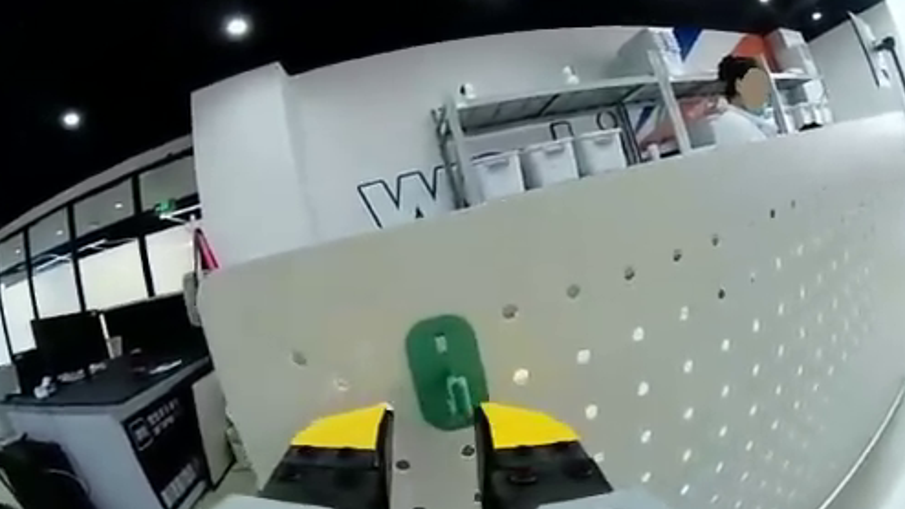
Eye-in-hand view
If the two vertical halves of the frame changed places, would the part of the pegboard at (706, 308) be found to the left of the centre line?
a) no
b) yes
b)
If this photo were rotated 180 degrees, would the pegboard at (706, 308) end up left of centre?
a) no
b) yes
b)
